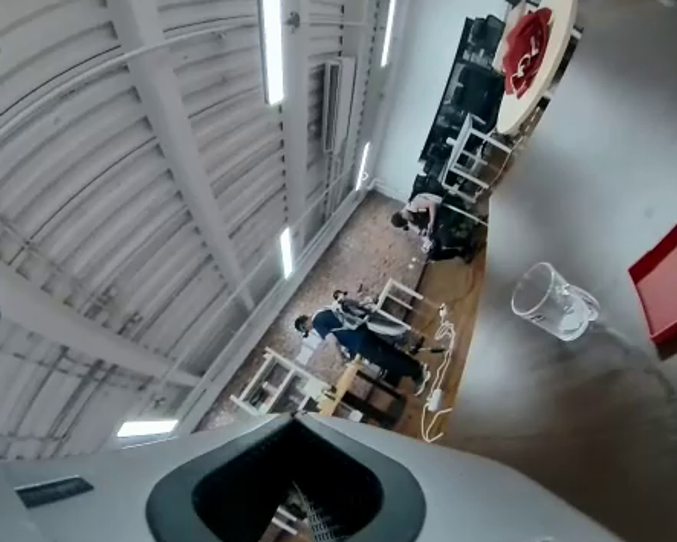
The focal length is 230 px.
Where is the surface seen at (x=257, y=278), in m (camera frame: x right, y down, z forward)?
(-1.555, 0.131, 4.270)

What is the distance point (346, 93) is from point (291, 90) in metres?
1.372

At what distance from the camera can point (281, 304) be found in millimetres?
4756

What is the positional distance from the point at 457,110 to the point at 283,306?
5.537 metres

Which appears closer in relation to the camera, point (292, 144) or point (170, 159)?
point (170, 159)

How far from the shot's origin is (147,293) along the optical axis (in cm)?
206.2

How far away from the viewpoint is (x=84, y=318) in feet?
4.352

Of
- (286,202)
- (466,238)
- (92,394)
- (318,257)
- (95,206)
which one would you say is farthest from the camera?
(318,257)

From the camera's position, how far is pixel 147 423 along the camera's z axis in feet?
6.409

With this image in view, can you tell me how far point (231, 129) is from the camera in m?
2.267

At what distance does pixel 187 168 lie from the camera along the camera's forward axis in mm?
1708

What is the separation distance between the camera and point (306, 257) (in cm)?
524.0

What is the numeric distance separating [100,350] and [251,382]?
2.626 metres

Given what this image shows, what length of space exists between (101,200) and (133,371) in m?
2.299

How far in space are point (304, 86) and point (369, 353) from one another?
3425 millimetres

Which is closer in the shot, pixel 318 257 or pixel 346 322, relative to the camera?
pixel 346 322

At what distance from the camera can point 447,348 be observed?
2.536m

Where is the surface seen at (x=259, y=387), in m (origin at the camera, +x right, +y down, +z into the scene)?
(-1.392, 2.097, 3.661)

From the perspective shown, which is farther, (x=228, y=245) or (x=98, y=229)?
(x=228, y=245)

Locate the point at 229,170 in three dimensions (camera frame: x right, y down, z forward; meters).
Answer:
(-1.282, -1.279, 2.557)

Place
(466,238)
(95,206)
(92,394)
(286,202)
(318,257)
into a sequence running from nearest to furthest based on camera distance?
(95,206) → (92,394) → (466,238) → (286,202) → (318,257)

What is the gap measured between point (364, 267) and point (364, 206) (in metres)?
1.712

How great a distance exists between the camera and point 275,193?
3784mm
